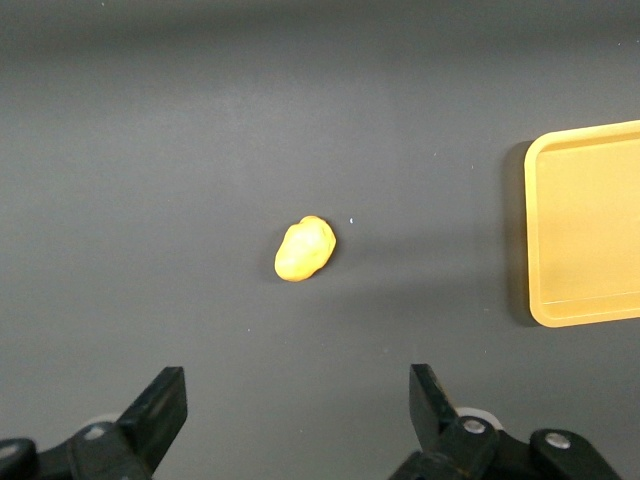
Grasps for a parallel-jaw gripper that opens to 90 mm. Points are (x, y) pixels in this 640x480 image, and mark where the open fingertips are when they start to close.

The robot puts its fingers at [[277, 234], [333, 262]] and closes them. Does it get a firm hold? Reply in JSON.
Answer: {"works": true}

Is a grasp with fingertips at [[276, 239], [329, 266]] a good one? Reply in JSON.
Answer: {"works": true}

